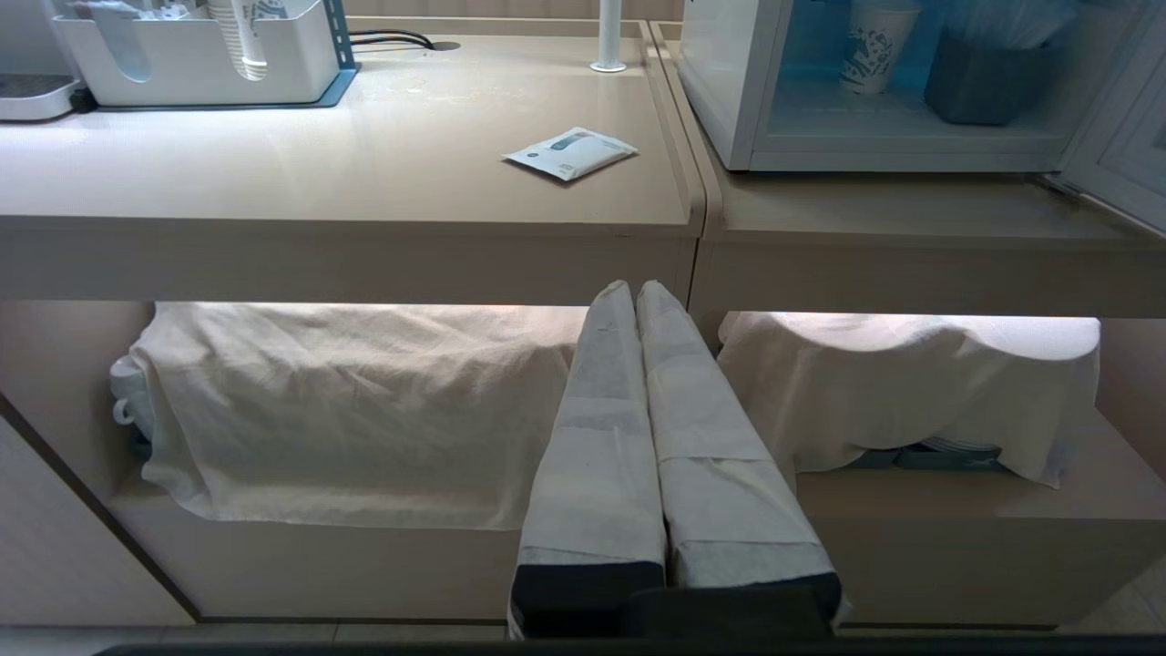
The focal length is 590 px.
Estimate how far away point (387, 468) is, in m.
0.897
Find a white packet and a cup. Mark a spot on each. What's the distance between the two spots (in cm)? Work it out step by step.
White packet: pixel (580, 151), depth ≈ 66.2 cm
Cup: pixel (880, 53), depth ≈ 65.1 cm
Difference in the image plane ≈ 35.0 cm
Depth difference = 66.2 − 65.1 = 1.1 cm
Distance = √(difference in the image plane² + depth difference²) = √(35.0² + 1.1²) = 35.0 cm
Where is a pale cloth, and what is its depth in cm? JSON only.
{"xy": [346, 415], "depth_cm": 87.4}
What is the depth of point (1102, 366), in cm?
104.8
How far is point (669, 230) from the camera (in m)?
0.560
